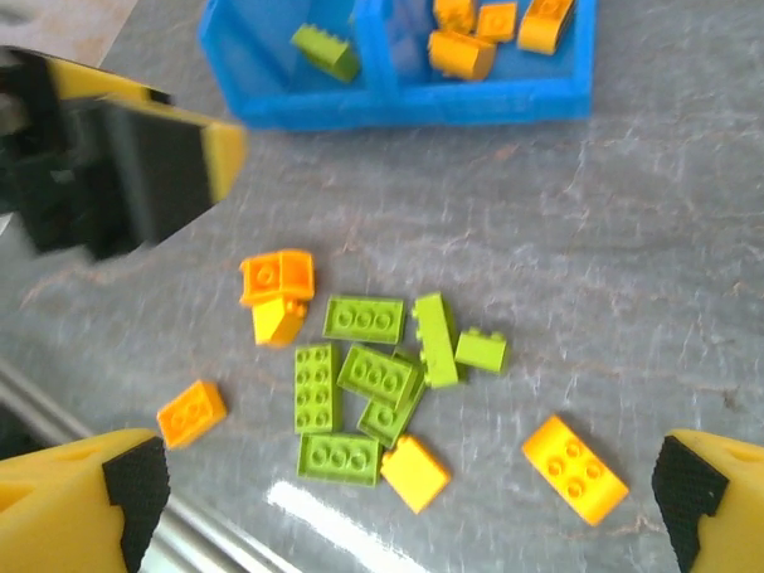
Operator: wrist view, how much up or down to line the jaws with the blue bin at (417, 101) (cm)? Use a full sentence.
Robot: The up/down move of the end effector in its own frame that lines it up with the blue bin at (417, 101) is 2.1 centimetres up.
Operator: left or right for the loose legos at (366, 378)
Use a full sentence.
Robot: Measured against the claw, the loose legos at (366, 378) lies left.
Operator: How far in front of the tool tip does the blue bin at (417, 101) sit along the tool axis, ignoring sideways offset (cm)? Use a full sentence.
Robot: The approach-axis offset between the TCP and the blue bin at (417, 101) is 32.7 centimetres.
Operator: How far should I advance the hand so its fingertips are level with the loose legos at (366, 378) (cm)? Use a full sentence.
Robot: Moving straight along its axis, the tool tip reaches the level of the loose legos at (366, 378) after 22.2 centimetres.
